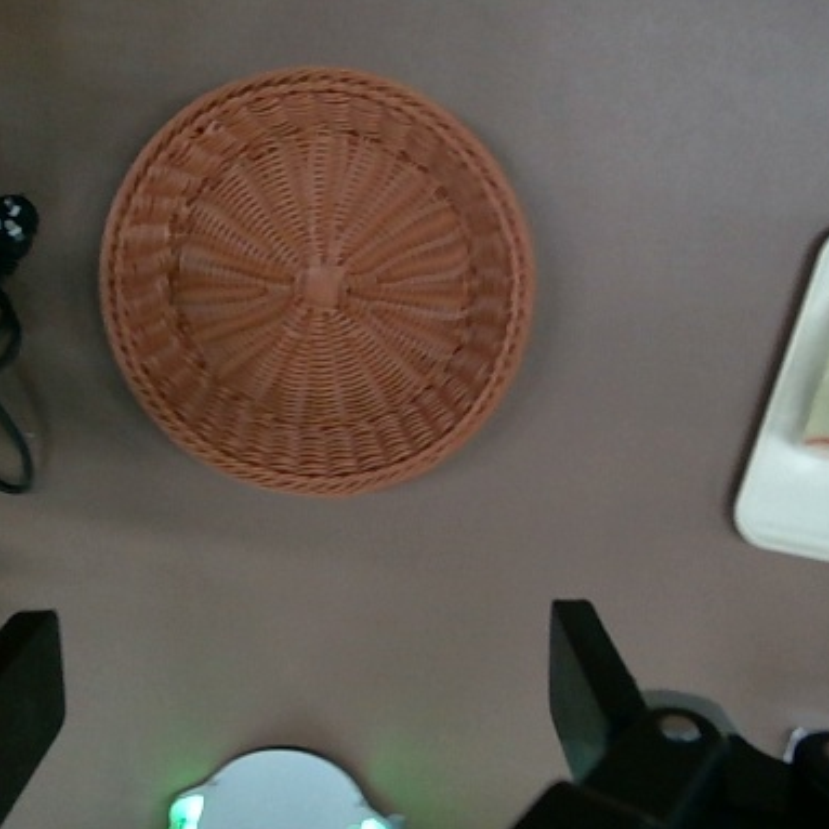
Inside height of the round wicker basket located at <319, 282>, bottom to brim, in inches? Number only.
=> 2
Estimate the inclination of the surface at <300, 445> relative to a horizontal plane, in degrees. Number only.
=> 51
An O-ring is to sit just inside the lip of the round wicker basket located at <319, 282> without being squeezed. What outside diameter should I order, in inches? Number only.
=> 11
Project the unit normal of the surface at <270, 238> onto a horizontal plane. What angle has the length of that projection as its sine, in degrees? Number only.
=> 0
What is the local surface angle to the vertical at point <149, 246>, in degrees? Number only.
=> 35
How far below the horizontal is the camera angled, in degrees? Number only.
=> 72
